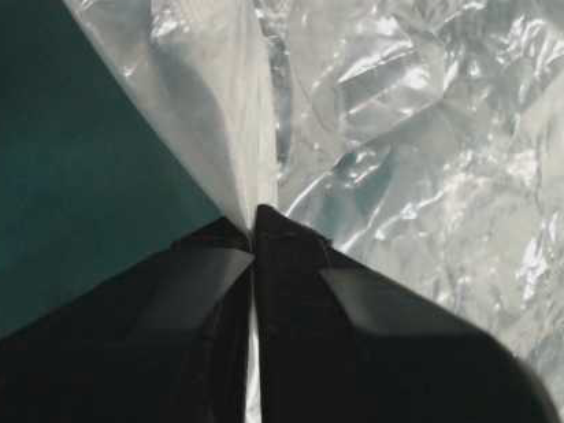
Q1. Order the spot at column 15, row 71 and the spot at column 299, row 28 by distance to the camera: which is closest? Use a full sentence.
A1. The nearer to the camera, of the spot at column 15, row 71 and the spot at column 299, row 28, is the spot at column 15, row 71.

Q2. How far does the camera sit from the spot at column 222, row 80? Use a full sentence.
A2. The estimated depth of the spot at column 222, row 80 from the camera is 17.3 cm.

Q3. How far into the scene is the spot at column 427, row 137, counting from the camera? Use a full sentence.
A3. In this image, the depth of the spot at column 427, row 137 is roughly 20.1 cm.

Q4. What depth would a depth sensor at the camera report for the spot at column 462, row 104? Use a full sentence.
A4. The estimated depth of the spot at column 462, row 104 from the camera is 20.7 cm.

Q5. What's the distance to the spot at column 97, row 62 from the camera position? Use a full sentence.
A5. The depth of the spot at column 97, row 62 is 16.5 cm.

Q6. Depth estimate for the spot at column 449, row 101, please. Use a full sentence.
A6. In camera coordinates, the spot at column 449, row 101 has a depth of 20.5 cm.

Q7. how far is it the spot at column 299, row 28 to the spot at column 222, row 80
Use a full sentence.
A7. The distance from the spot at column 299, row 28 to the spot at column 222, row 80 is 2.4 cm.

